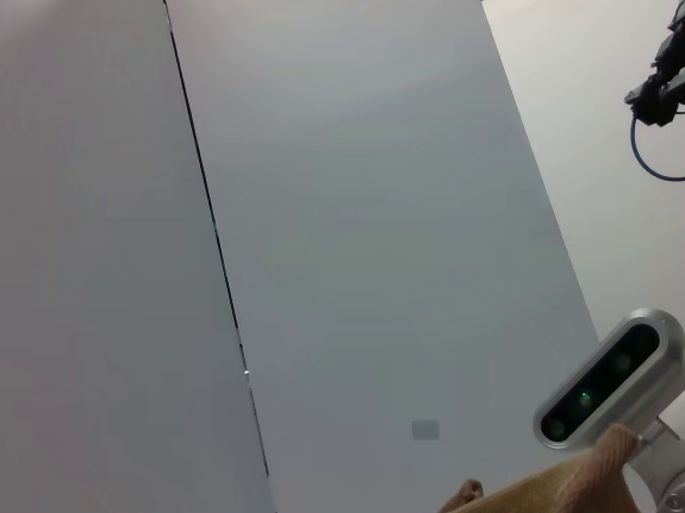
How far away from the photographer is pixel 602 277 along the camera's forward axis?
1.75 meters

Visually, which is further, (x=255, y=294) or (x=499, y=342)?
(x=255, y=294)

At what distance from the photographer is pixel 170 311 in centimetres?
76.4

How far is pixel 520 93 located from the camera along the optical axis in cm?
191.1

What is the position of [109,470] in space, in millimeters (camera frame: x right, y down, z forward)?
(-197, 182, 612)

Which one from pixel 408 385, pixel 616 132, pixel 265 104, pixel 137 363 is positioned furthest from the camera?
pixel 616 132

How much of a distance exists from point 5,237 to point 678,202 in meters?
1.54

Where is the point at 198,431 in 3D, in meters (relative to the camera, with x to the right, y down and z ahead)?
(-0.146, 0.178, 0.734)

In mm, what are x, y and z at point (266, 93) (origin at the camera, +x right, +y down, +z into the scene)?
(-95, -203, 906)

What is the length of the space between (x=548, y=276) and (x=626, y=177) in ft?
3.78

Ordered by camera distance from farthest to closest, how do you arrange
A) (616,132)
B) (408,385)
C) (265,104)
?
(616,132) → (265,104) → (408,385)

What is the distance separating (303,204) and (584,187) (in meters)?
1.15

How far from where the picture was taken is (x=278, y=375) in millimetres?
827

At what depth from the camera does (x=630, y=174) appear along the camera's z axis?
177.0 centimetres

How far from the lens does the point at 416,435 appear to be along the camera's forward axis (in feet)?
2.48

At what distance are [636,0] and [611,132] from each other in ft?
1.12

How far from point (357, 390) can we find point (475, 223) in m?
0.22

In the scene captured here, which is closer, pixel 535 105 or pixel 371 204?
pixel 371 204

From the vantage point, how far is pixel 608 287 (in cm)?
174.2

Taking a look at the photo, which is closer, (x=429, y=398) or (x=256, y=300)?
(x=429, y=398)

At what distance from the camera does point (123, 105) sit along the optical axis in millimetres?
823

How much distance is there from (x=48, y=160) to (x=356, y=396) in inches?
15.56

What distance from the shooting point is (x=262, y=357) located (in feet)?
2.75
